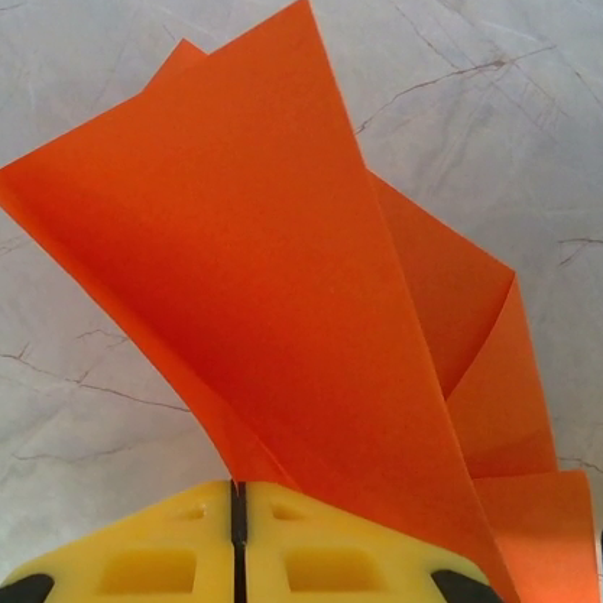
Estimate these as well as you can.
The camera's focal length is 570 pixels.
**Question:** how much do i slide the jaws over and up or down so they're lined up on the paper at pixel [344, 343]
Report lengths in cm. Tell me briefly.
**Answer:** About 2.3 cm to the right and 0.9 cm up.

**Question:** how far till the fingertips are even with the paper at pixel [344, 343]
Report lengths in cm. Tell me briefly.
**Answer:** 3.9 cm or so.

